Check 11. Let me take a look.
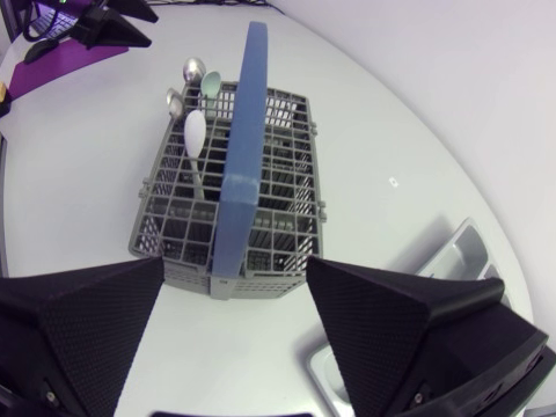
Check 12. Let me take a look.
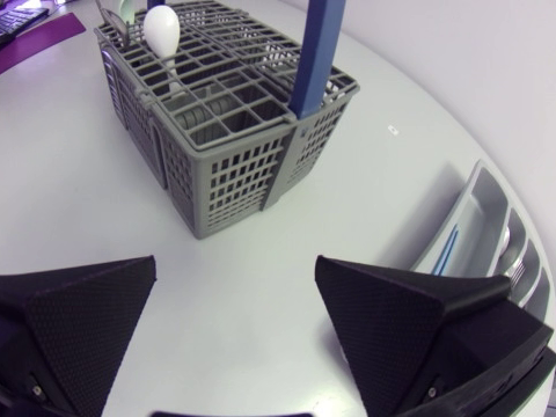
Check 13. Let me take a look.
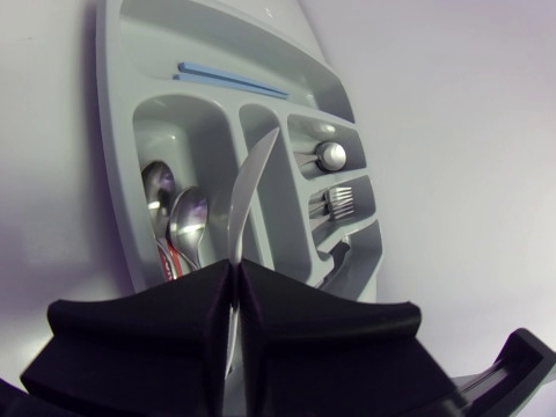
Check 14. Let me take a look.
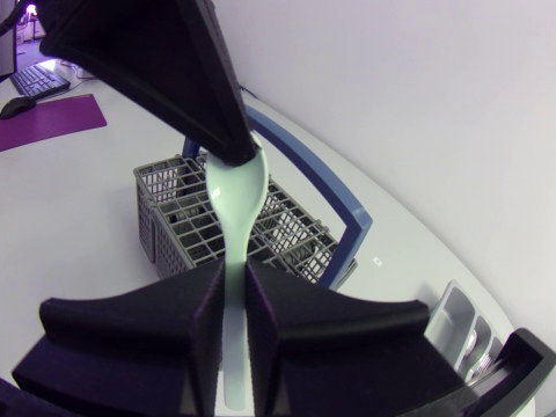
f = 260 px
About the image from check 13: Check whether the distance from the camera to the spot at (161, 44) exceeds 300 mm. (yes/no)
No

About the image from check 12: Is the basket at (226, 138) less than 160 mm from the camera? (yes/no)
Yes

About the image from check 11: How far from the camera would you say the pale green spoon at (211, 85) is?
267 mm

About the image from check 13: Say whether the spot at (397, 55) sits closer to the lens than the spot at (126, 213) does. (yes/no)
No

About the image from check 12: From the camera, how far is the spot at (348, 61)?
466 mm

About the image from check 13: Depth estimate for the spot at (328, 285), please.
289 mm

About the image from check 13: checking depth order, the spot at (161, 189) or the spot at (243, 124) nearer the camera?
The spot at (161, 189)

